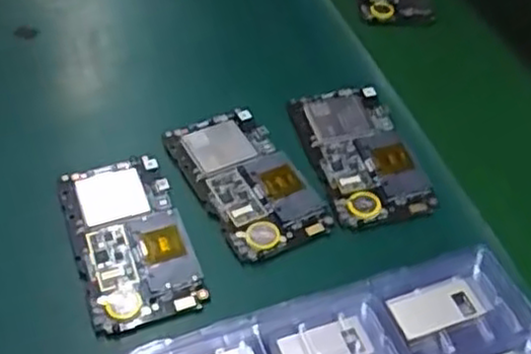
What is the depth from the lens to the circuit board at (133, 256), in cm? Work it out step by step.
Edges: (111, 164), (153, 323)
Actual size across the line of sight ≈ 10.0 cm
Apparent size = √((153 - 111)² + (323 - 164)²) = 164 px
Focal length ≈ 730 px
Depth = focal length · actual size / apparent size = 730 · 10.0 / 164 = 44.5 cm
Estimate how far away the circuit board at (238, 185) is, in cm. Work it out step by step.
Edges: (208, 118), (294, 247)
Actual size across the line of sight ≈ 10.1 cm
Apparent size = √((294 - 208)² + (247 - 118)²) = 155 px
Depth = focal length · actual size / apparent size = 730 · 10.1 / 155 = 47.6 cm
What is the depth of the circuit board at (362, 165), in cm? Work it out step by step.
Edges: (332, 90), (394, 221)
Actual size across the line of sight ≈ 9.8 cm
Apparent size = √((394 - 332)² + (221 - 90)²) = 145 px
Depth = focal length · actual size / apparent size = 730 · 9.8 / 145 = 49.3 cm
